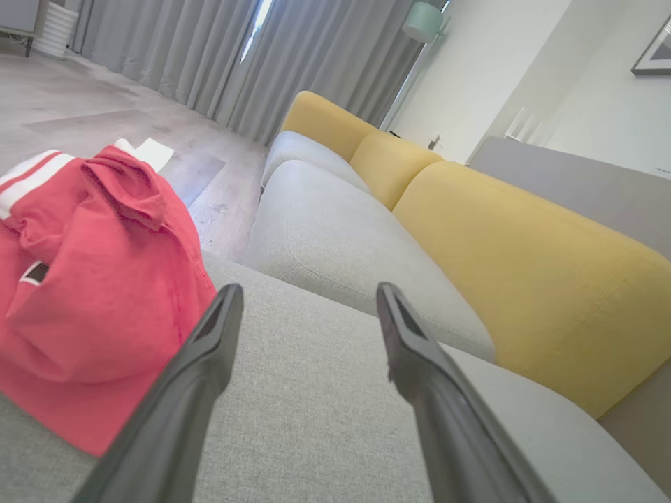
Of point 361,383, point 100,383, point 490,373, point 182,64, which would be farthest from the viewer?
point 182,64

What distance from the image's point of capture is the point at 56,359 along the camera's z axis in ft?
0.471

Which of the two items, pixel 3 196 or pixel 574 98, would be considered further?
pixel 574 98

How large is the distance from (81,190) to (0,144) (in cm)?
130.8

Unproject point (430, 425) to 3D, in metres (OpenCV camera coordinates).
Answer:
(0.019, 0.035, 0.069)

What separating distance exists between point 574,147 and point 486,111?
48.1 cm

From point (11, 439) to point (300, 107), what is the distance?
9.205 feet

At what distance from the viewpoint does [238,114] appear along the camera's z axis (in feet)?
11.052

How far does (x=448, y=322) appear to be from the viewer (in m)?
0.730

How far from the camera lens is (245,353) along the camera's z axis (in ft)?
0.906

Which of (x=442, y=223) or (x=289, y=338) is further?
(x=442, y=223)

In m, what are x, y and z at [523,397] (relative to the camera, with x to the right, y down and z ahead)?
(0.277, 0.216, 0.510)

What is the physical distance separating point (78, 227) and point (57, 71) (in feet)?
9.352

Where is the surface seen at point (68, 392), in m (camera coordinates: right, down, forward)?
(-0.134, 0.071, 0.155)

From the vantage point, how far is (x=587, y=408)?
0.810m

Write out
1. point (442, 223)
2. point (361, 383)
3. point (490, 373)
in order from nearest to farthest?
point (361, 383), point (490, 373), point (442, 223)

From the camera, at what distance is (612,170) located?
115.1cm

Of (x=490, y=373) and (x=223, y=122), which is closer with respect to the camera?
(x=490, y=373)

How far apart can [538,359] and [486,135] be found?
1.435m

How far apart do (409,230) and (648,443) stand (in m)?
0.977

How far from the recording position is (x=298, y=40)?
3192mm

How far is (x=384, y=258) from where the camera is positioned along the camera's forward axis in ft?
2.605

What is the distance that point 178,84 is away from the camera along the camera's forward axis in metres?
3.166
